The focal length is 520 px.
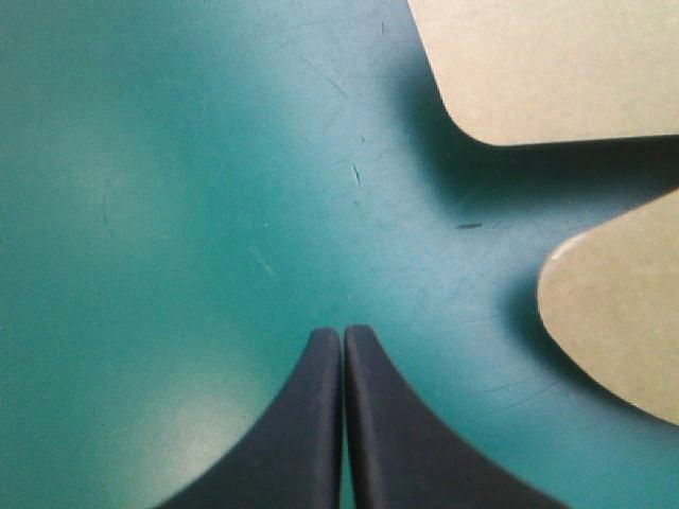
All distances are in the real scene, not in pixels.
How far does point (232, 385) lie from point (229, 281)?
0.039m

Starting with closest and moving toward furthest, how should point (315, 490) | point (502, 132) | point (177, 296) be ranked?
point (315, 490), point (502, 132), point (177, 296)

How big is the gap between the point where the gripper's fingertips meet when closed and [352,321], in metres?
0.076

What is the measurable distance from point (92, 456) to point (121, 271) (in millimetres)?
69

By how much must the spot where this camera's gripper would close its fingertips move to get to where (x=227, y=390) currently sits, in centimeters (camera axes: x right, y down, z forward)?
(-4.2, 2.9, 7.7)

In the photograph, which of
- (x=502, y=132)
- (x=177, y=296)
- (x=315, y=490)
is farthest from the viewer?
(x=177, y=296)

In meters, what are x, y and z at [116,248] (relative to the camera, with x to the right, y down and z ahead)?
(-0.088, 0.008, 0.213)

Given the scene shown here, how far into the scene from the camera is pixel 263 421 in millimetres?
80

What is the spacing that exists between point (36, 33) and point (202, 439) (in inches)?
7.55

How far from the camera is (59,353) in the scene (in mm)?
208

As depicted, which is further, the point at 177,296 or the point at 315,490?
the point at 177,296

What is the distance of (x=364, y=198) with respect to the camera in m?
0.205

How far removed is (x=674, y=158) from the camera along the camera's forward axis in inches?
7.68

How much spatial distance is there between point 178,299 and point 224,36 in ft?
0.373

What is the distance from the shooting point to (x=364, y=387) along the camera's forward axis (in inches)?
3.49

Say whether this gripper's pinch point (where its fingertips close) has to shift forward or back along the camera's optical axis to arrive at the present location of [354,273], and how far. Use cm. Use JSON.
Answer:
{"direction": "forward", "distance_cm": 8.0}

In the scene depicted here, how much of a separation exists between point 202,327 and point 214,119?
8.6cm

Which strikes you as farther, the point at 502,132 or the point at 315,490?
the point at 502,132

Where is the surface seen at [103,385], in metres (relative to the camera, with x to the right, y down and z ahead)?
(-0.089, 0.060, 0.203)

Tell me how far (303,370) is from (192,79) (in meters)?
0.167

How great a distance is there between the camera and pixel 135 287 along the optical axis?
0.209 m

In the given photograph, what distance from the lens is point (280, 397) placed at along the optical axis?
8.7cm

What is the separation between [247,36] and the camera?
22.6cm

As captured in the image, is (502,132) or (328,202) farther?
(328,202)

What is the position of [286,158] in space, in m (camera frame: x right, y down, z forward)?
(-0.020, -0.028, 0.212)

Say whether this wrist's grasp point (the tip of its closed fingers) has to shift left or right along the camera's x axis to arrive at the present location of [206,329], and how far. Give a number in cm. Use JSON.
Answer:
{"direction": "left", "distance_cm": 5.1}

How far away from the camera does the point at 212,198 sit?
213 mm
